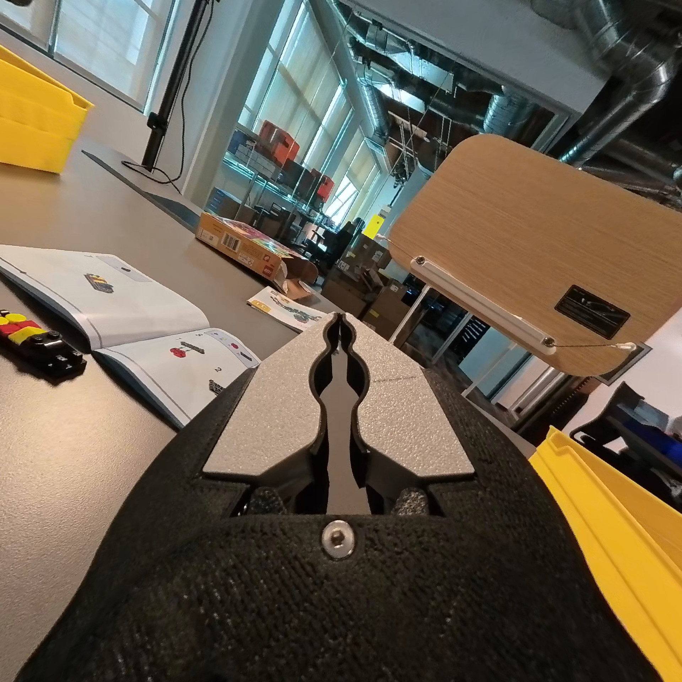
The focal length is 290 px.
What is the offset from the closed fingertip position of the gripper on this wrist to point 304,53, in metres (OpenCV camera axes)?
(-0.483, -3.805, 3.647)

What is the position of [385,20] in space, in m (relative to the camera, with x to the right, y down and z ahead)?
(0.367, -2.666, 2.377)

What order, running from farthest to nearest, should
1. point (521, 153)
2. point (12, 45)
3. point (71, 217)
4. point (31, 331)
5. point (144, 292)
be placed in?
point (12, 45), point (521, 153), point (71, 217), point (144, 292), point (31, 331)

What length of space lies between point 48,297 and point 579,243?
1.776 feet

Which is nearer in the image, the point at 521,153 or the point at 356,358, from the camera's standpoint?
the point at 356,358

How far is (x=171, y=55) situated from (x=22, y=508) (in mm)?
3889

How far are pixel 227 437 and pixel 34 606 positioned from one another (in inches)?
3.73

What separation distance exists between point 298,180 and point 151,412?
505.6 cm

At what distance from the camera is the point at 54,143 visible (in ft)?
1.184

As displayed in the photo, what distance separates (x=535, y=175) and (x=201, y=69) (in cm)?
359.9

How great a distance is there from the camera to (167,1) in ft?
7.906

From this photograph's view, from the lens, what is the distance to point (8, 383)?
143mm

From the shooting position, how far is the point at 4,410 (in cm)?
13.2

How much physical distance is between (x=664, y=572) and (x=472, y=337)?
5.176 m

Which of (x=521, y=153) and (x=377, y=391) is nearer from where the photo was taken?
(x=377, y=391)

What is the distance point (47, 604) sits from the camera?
0.308 ft

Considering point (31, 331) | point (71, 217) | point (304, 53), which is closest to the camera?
point (31, 331)

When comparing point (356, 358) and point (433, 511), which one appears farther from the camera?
point (356, 358)

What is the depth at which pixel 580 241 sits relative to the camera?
0.370m

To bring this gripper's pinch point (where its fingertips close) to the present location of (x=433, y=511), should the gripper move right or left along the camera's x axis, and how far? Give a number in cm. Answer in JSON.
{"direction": "right", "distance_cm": 1.9}

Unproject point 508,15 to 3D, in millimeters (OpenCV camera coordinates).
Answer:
(1224, -2377, 2087)

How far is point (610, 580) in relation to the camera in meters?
0.157

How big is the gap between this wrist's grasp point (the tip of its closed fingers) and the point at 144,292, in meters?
0.206

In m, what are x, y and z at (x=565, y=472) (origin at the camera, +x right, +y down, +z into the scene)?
(0.173, 0.101, 0.220)

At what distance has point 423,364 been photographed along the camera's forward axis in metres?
3.654

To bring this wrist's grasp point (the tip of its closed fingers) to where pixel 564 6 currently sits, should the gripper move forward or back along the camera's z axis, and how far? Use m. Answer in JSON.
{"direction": "forward", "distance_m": 1.746}

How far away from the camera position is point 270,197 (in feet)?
14.377
